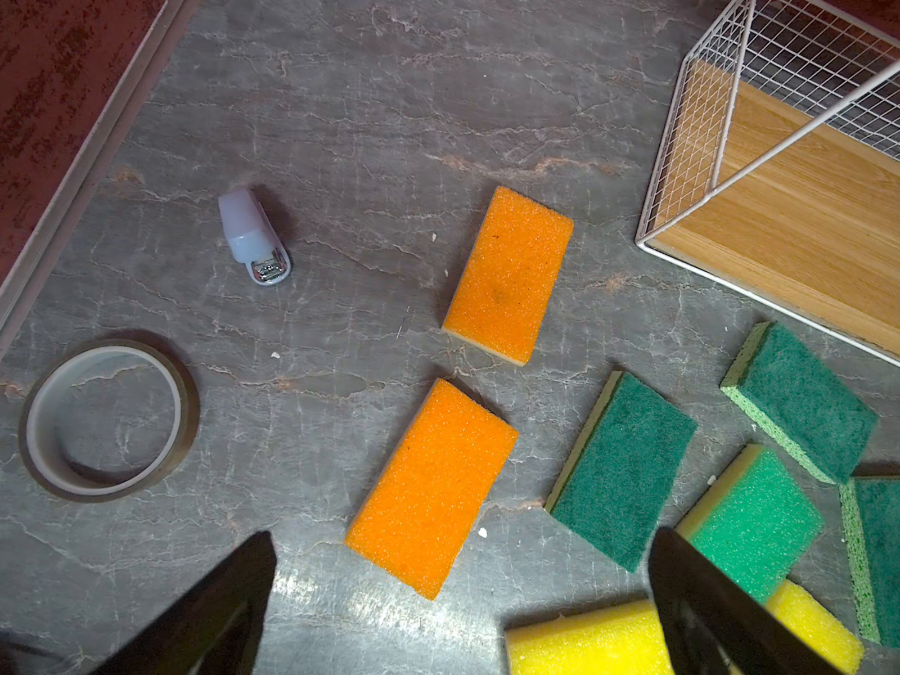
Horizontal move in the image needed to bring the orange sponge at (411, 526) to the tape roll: left.
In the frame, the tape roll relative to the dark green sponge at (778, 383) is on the left.
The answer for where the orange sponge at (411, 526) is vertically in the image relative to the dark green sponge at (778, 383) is down.
